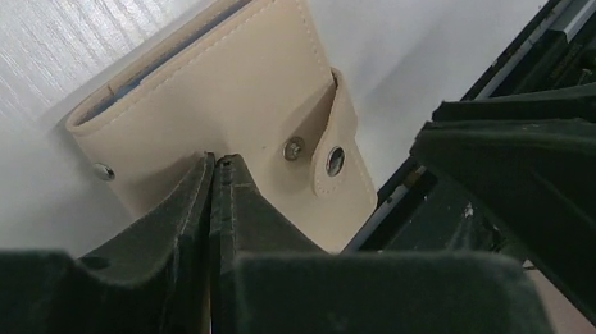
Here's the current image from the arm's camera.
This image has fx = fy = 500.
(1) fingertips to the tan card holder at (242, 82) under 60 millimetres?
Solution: yes
